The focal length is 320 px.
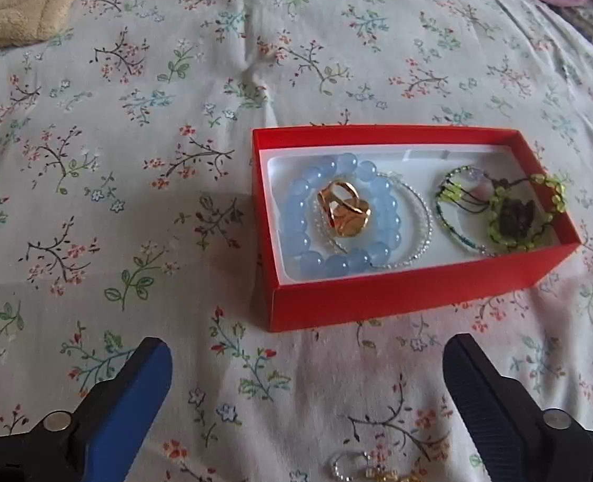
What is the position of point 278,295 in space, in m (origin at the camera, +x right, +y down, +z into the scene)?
(-0.008, 0.023, 0.161)

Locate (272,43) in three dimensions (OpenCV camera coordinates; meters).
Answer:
(-0.021, -0.169, 0.302)

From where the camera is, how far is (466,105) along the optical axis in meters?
0.307

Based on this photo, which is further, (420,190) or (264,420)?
(420,190)

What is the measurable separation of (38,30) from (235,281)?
330 mm

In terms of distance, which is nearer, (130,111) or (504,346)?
(504,346)

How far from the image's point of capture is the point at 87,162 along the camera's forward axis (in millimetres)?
241

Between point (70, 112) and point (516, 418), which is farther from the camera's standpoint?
point (70, 112)

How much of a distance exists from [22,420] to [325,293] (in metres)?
0.178

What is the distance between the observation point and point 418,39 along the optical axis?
33.0 cm

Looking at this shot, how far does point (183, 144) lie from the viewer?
25.3cm

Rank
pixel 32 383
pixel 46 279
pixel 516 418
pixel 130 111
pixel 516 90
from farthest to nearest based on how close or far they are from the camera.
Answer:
pixel 516 90 → pixel 130 111 → pixel 46 279 → pixel 32 383 → pixel 516 418

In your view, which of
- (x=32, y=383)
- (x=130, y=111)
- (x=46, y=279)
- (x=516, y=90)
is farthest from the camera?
(x=516, y=90)

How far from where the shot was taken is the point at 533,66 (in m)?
0.340

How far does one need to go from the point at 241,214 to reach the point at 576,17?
719mm

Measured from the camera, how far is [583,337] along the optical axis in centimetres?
20.1

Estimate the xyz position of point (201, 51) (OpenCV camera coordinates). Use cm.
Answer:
(-8.4, -16.4, 30.2)

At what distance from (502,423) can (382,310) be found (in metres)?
0.130

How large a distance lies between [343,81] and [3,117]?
0.327m

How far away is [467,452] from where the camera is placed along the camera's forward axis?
6.68 inches

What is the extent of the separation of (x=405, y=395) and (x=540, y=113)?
306 mm

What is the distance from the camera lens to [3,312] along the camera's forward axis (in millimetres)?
185

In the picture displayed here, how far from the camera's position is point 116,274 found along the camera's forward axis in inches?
7.94
